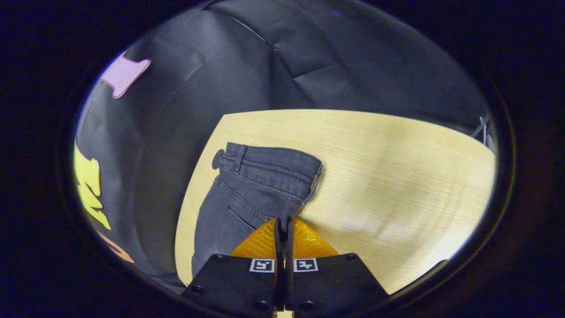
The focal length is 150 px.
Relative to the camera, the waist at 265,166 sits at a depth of 7.4 in.
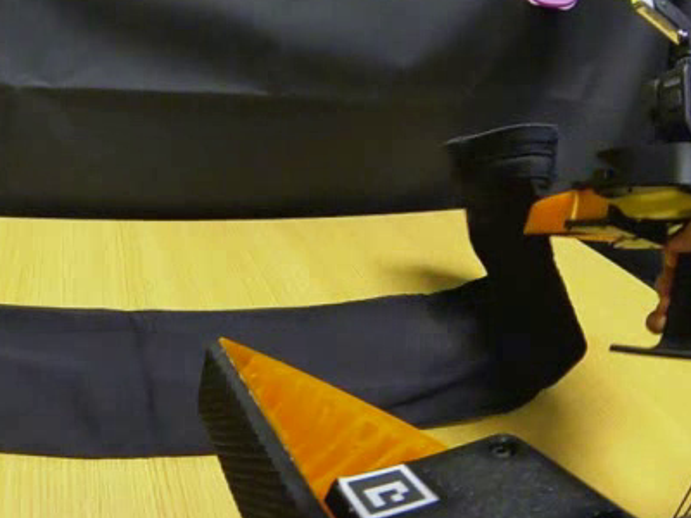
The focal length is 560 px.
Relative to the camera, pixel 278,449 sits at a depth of 4.2 in.
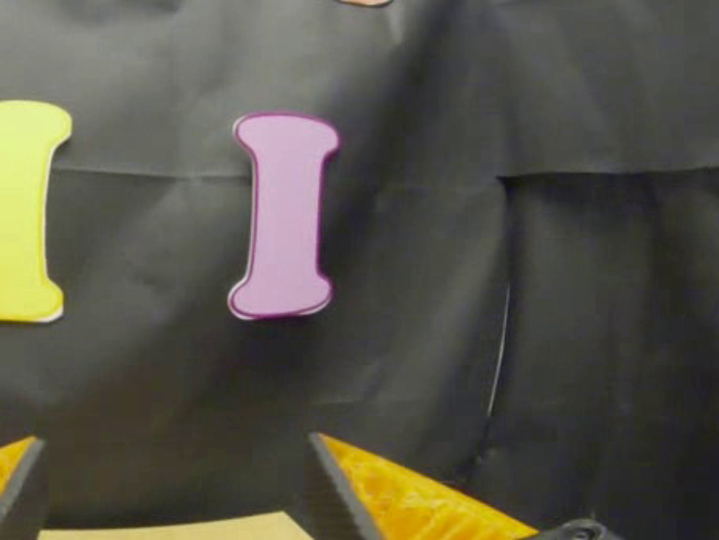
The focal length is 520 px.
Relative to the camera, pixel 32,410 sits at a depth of 21.7 in.
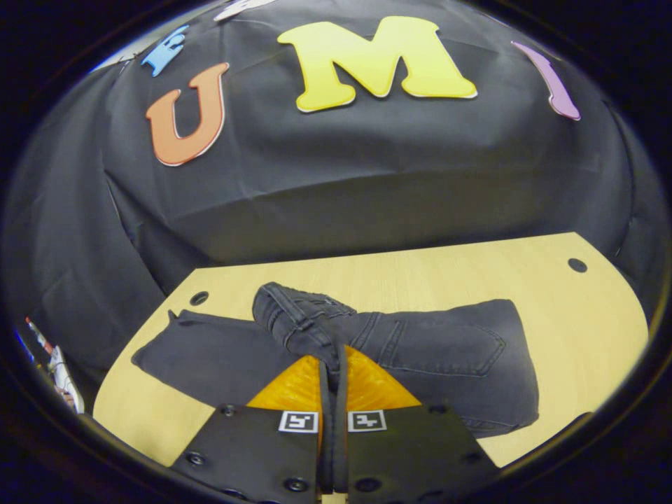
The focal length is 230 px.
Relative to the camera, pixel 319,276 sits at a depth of 19.2 in.
